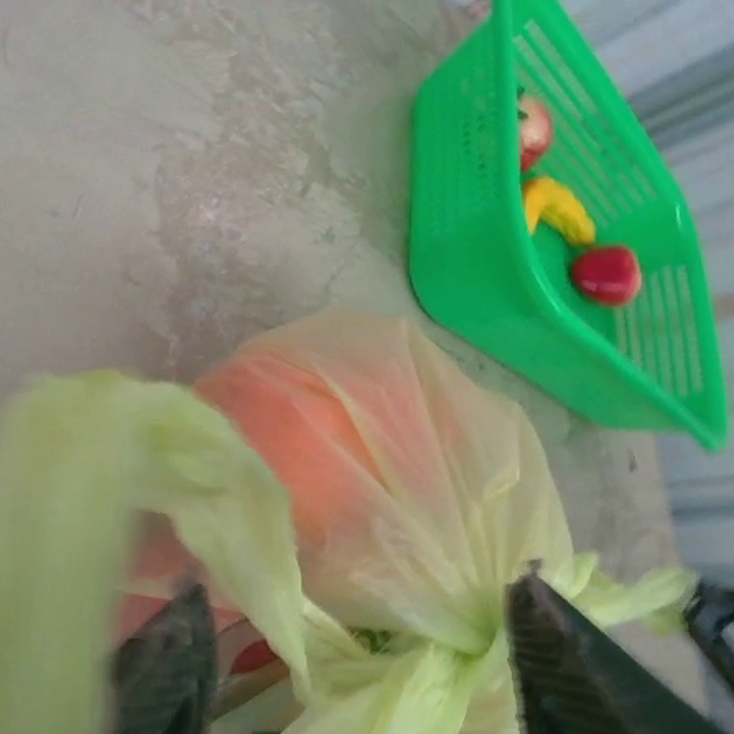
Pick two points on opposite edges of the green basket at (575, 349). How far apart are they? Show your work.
True size ≈ 32.4 cm
Edges: (438, 69), (670, 430)
Size in the image = √((670 − 438)² + (430 − 69)²) = 429 px
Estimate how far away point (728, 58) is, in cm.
71.4
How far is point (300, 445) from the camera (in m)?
0.191
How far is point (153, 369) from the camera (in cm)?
26.2
